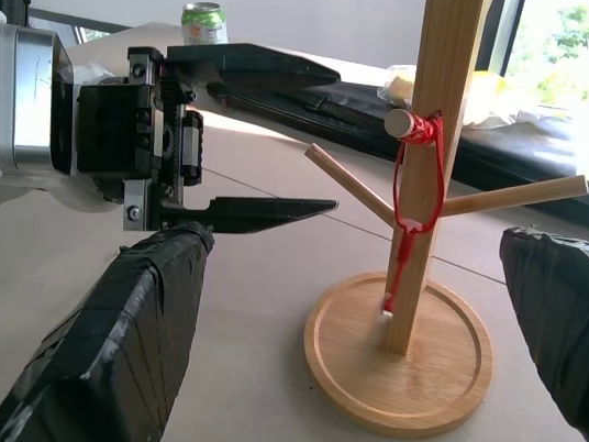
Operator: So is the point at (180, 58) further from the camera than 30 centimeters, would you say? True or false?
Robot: False
